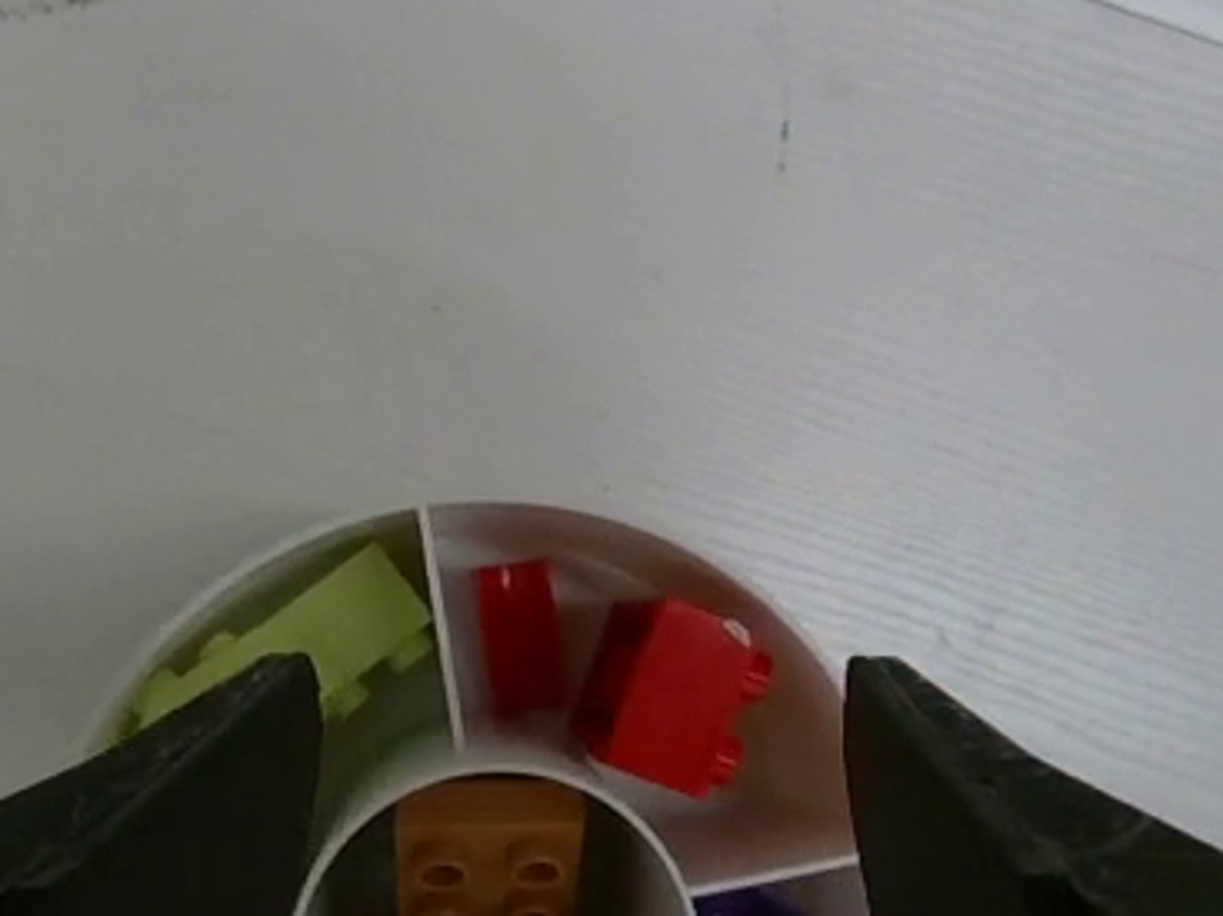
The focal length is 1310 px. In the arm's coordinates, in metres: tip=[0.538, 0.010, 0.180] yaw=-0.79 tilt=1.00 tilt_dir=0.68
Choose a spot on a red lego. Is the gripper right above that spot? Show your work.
Red lego: at (674, 671)
Spot straight below the gripper: (511, 679)
Error right in the image ≈ 0.026 m
Error up in the image ≈ 0.001 m
Image right, in the arm's axes = (cos(yaw), sin(yaw)) = (cos(-0.79), sin(-0.79)) = (0.704, -0.710)
Image up, in the arm's axes = (-sin(yaw), cos(yaw)) = (0.710, 0.704)
Move = error right * image right + error up * image up = 0.026 * (0.704, -0.710) + 0.001 * (0.710, 0.704) = (0.019, -0.018) m
Target = tip + move = (0.538, 0.010) + (0.019, -0.018) = (0.557, -0.008) m
Length of the move = sqrt(0.019^2 + (-0.018)^2) = 0.026 m
Lined up (within 0.02 m)? 0.026 >= 0.02, so no
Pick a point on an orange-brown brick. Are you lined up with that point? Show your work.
Orange-brown brick: at (491, 847)
Spot straight below the gripper: (511, 679)
Error right in the image ≈ -0.006 m
Error up in the image ≈ -0.028 m
Image right, in the arm's axes = (cos(yaw), sin(yaw)) = (cos(-0.79), sin(-0.79)) = (0.704, -0.710)
Image up, in the arm's axes = (-sin(yaw), cos(yaw)) = (0.710, 0.704)
Move = error right * image right + error up * image up = -0.006 * (0.704, -0.710) + (-0.028) * (0.710, 0.704) = (-0.024, -0.015) m
Target = tip + move = (0.538, 0.010) + (-0.024, -0.015) = (0.514, -0.005) m
Length of the move = sqrt((-0.024)^2 + (-0.015)^2) = 0.028 m
Lined up (within 0.02 m)? 0.028 >= 0.02, so no
